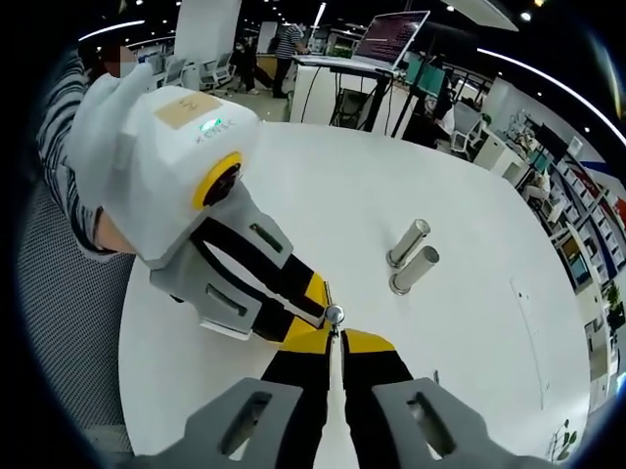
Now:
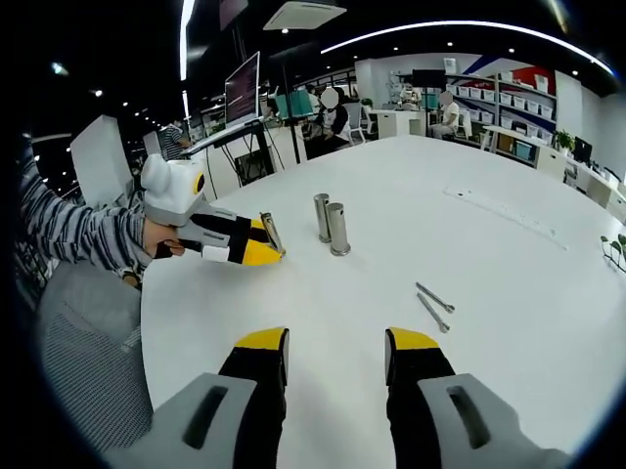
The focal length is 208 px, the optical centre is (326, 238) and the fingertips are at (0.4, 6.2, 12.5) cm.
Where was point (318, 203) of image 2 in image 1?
[415, 230]
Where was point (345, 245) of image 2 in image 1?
[407, 287]
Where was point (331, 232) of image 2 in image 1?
[405, 265]
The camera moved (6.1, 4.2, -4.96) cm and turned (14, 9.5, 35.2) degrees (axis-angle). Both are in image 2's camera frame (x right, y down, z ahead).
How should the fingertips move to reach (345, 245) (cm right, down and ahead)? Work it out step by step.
Same point in image 1: (407, 287)
Lens distortion: too large to triangulate
Estimated depth ≈ 26.0 cm
Right of the camera = (x - centre x) * depth / focal length = (345 - 326) * 26.0 / 208 = 2.4 cm
Down from the camera = (y - centre y) * depth / focal length = (245 - 238) * 26.0 / 208 = 0.9 cm
Offset = (right, down, depth) - fingertips = (2.4, 0.9, 26.0) - (0.4, 6.2, 12.5) = (2.0, -5.3, 13.5) cm
Between the fingers? no
